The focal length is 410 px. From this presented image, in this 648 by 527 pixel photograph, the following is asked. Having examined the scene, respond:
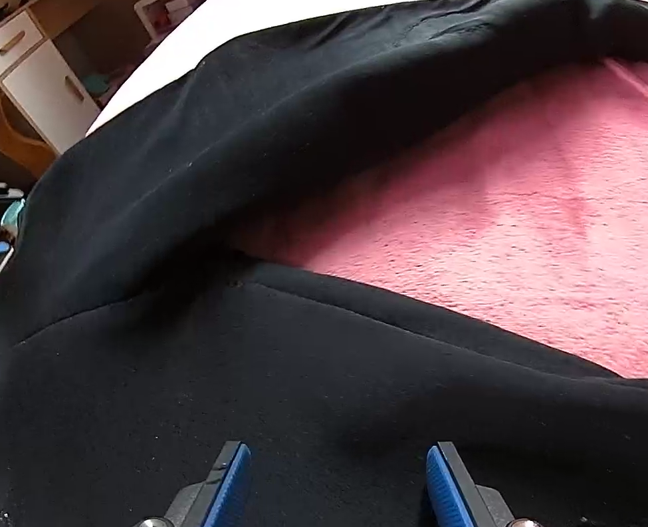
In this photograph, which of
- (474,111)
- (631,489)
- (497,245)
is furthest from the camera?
(474,111)

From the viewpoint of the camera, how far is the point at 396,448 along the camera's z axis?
0.11m

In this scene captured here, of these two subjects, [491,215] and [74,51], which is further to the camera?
[74,51]

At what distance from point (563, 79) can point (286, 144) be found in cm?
16.6

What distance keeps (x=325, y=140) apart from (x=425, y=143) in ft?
0.17

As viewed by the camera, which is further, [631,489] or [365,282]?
[365,282]

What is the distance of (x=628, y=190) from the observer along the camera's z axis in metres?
0.15

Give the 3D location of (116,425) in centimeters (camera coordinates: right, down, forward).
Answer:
(-9.1, 6.6, 15.1)

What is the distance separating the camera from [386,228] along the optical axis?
0.563ft

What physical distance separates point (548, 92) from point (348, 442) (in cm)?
20.7

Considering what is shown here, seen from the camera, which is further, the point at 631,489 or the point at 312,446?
the point at 312,446

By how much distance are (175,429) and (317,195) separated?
120 millimetres

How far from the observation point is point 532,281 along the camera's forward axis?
136 millimetres

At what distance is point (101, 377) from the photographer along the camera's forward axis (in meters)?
0.17

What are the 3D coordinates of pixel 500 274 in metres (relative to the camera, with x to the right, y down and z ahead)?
(0.065, 0.002, 0.143)

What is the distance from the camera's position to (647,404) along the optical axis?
0.09 m

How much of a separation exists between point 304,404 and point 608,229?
139mm

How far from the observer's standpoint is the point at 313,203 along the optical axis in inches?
7.56

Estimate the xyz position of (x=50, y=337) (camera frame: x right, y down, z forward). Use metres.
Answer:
(-0.152, 0.033, 0.188)

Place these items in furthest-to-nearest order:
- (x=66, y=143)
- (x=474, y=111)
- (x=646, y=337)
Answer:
(x=66, y=143) > (x=474, y=111) > (x=646, y=337)

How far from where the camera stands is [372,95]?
0.17 m

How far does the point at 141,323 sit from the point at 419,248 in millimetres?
129

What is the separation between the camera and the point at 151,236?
0.18 metres
